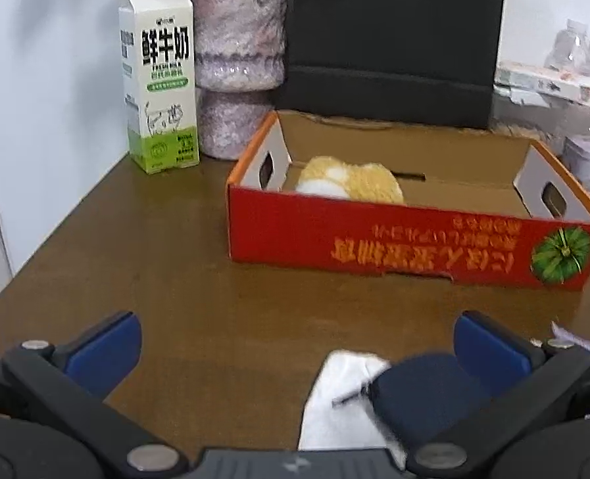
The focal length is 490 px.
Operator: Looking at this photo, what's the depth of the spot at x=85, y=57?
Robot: The camera is 26.4 inches from the spot at x=85, y=57.
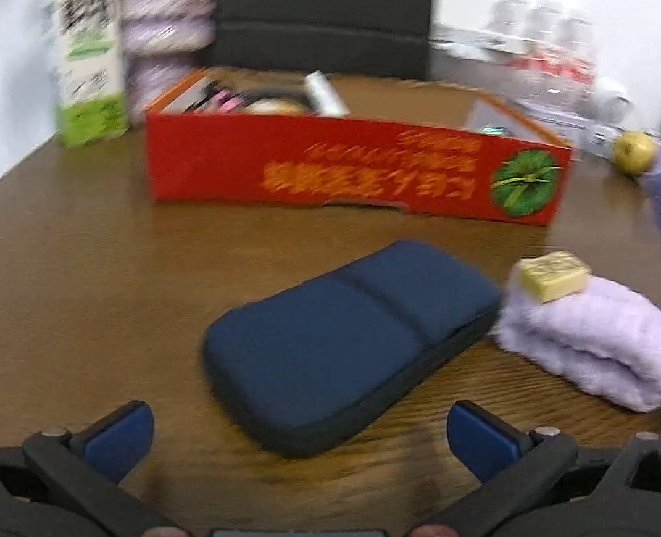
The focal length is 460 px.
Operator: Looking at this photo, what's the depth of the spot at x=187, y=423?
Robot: The camera is 6.5 inches from the spot at x=187, y=423.
